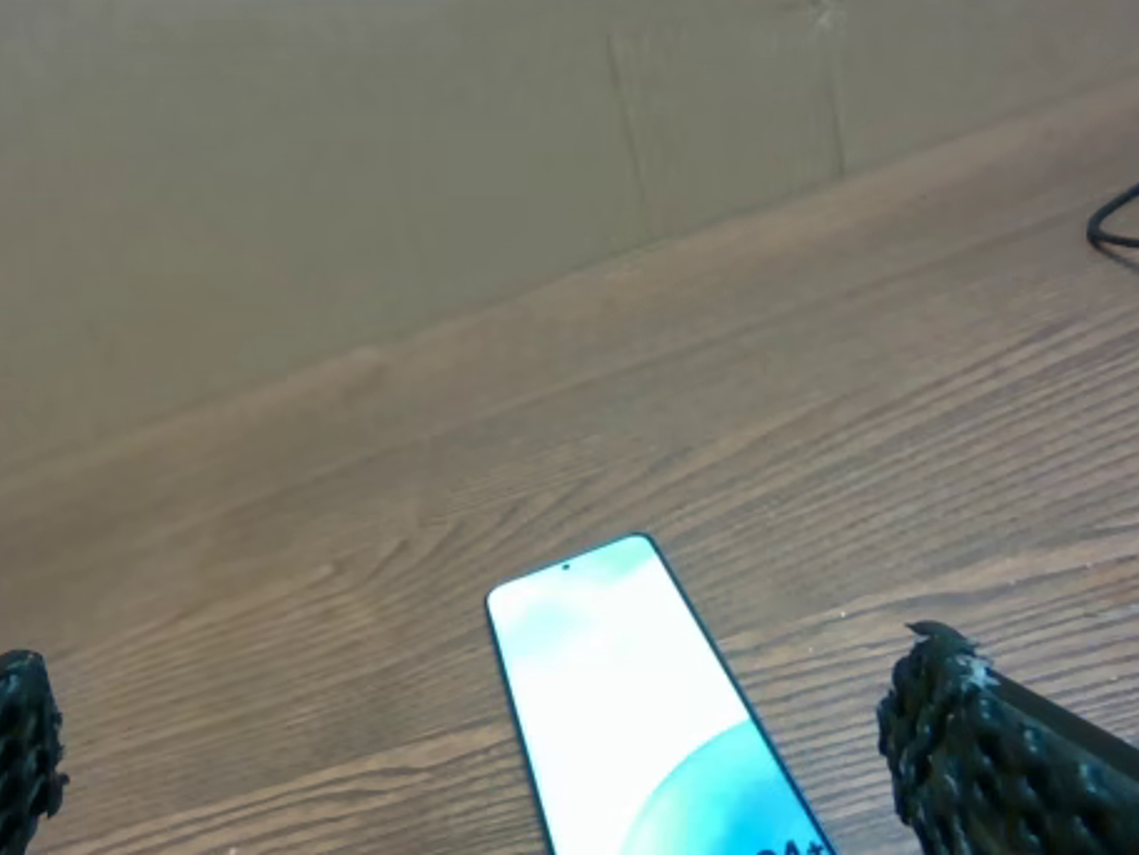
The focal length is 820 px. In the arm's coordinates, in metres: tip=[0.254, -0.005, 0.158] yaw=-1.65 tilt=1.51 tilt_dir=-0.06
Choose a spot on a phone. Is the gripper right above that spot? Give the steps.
Phone: at (660, 778)
Going straight down, the gripper lands: below the picture
Error right in the picture: about 0.018 m
Error up in the picture: about 0.092 m
Picture right, in the arm's axes = (cos(yaw), sin(yaw)) = (cos(-1.65), sin(-1.65)) = (-0.079, -0.997)
Picture up, in the arm's axes = (-sin(yaw), cos(yaw)) = (0.997, -0.079)
Move = error right * picture right + error up * picture up = 0.018 * (-0.079, -0.997) + 0.092 * (0.997, -0.079) = (0.090, -0.025) m
Target = tip + move = (0.254, -0.005) + (0.090, -0.025) = (0.344, -0.030) m
Length of the move = sqrt(0.090^2 + (-0.025)^2) = 0.093 m
Lined up (within 0.02 m)? 0.093 >= 0.02, so no
